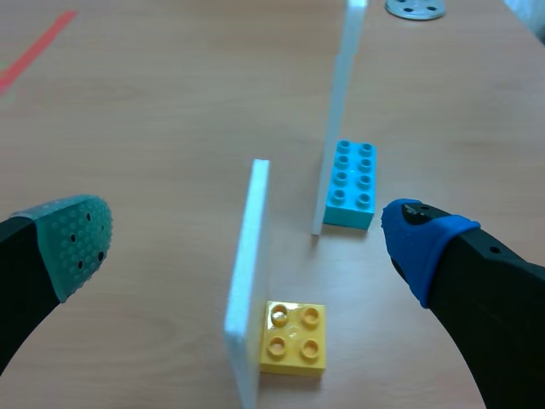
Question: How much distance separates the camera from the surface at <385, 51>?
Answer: From the viewpoint of this photo, the surface at <385, 51> is 381 millimetres away.

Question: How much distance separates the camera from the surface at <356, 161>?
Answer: From the viewpoint of this photo, the surface at <356, 161> is 246 millimetres away.

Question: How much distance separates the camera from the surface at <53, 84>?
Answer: From the viewpoint of this photo, the surface at <53, 84> is 353 millimetres away.

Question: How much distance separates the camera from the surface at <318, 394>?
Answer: From the viewpoint of this photo, the surface at <318, 394> is 172 millimetres away.

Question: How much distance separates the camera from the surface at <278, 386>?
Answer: From the viewpoint of this photo, the surface at <278, 386> is 175 millimetres away.

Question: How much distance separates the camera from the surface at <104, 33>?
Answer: From the viewpoint of this photo, the surface at <104, 33> is 422 millimetres away.

